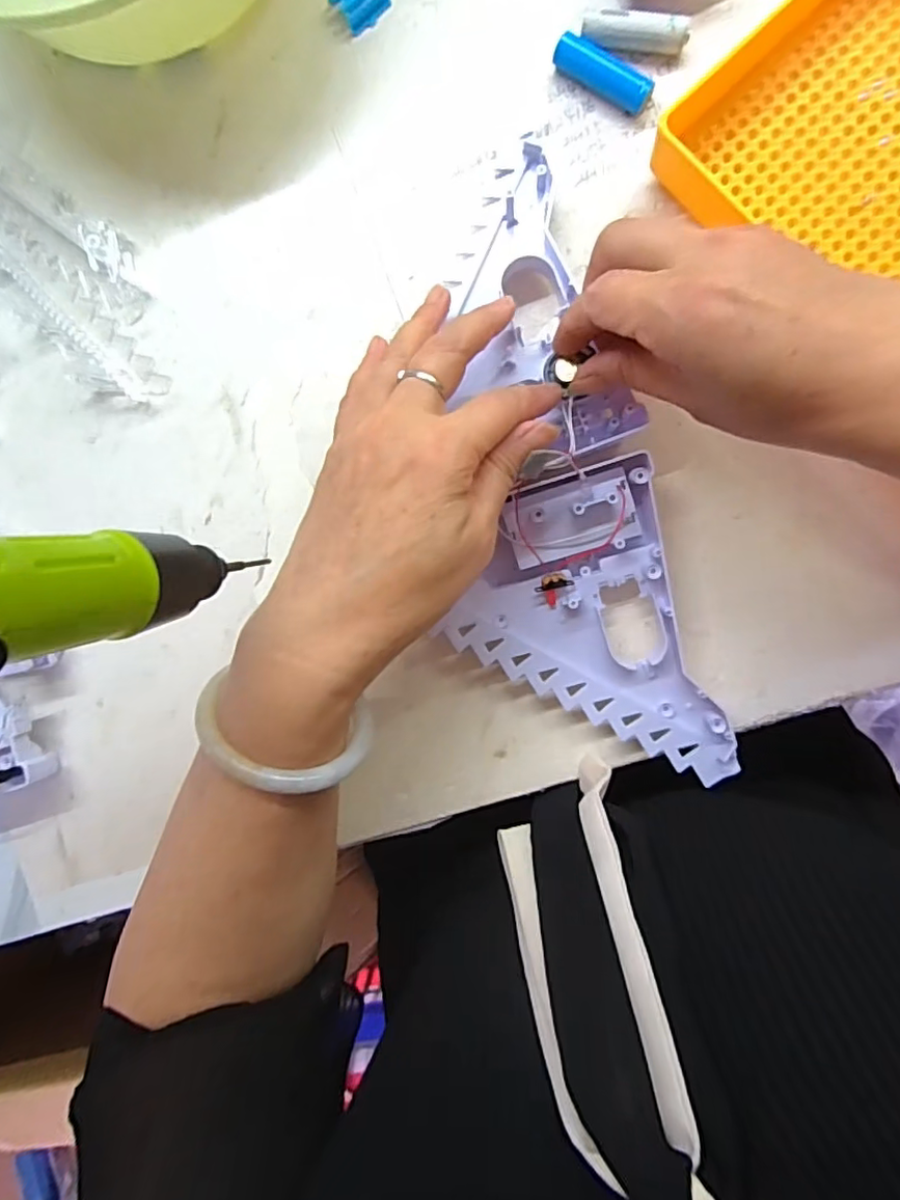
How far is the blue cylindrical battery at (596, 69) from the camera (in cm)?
29.0
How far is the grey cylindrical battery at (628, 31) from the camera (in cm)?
28.6
